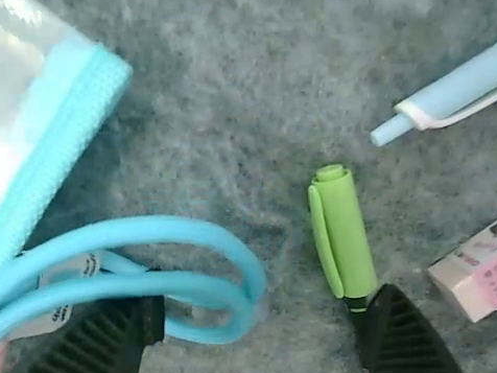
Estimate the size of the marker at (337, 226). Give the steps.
True size ≈ 4.7 cm
Opposite edges: (323, 167), (358, 313)
Size in the image = √((358 - 323)² + (313 - 167)²) = 150 px
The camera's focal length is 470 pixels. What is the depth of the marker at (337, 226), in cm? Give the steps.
Distance = focal length · true size / size in the image = 470 · 4.7 / 150 = 14.7 cm
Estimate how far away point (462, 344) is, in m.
0.160
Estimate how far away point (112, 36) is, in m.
0.129
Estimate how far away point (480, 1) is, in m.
0.131
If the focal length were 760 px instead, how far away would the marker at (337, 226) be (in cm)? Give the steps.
Distance = focal length · true size / size in the image = 760 · 4.7 / 150 = 23.8 cm
